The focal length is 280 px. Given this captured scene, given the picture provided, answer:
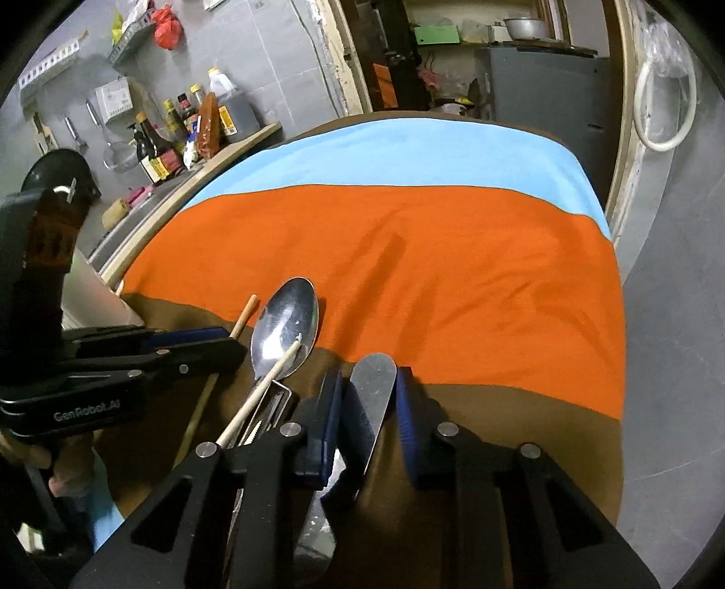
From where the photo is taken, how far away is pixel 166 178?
656mm

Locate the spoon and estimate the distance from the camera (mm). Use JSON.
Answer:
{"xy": [285, 326], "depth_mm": 138}

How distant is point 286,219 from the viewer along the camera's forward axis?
0.223 m

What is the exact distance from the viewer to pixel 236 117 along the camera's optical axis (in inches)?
22.29

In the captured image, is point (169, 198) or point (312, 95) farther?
point (312, 95)

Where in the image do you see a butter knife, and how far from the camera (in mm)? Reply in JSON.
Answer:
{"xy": [373, 380], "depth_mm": 119}

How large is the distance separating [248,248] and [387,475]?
0.194 meters

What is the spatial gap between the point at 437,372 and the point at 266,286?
0.405 feet

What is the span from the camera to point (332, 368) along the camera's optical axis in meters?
0.127

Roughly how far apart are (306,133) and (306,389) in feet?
1.373

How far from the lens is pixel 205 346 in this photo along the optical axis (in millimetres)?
128

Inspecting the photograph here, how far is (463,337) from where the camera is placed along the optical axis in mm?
128

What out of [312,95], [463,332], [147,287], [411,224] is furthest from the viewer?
[312,95]

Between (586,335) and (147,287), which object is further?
(147,287)

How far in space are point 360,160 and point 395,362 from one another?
0.711 ft

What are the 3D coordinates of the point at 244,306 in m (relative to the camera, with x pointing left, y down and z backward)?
(0.080, 0.001, -0.174)

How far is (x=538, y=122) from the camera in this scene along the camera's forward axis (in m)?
0.661

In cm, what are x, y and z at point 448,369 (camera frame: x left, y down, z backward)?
(-3.8, 2.9, -12.1)

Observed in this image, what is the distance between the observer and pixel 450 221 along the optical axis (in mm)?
176
